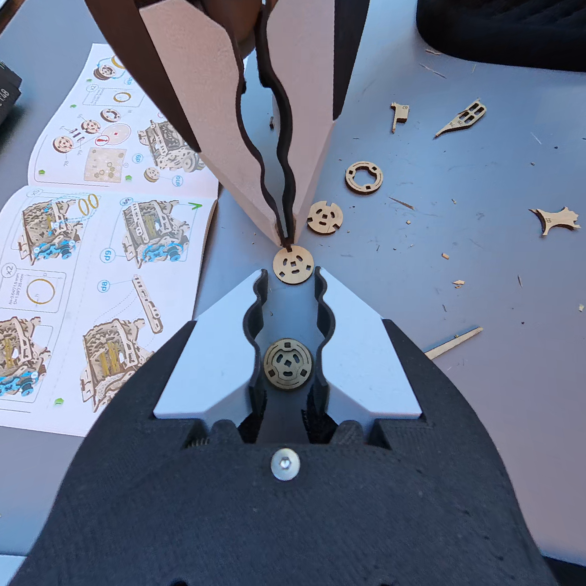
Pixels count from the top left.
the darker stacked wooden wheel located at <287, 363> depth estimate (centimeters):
13.9
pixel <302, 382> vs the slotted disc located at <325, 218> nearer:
pixel <302, 382>
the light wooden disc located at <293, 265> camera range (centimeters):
15.8
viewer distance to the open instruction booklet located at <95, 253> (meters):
0.159
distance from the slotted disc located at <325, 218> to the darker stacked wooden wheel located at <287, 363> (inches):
3.8
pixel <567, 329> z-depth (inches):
5.5
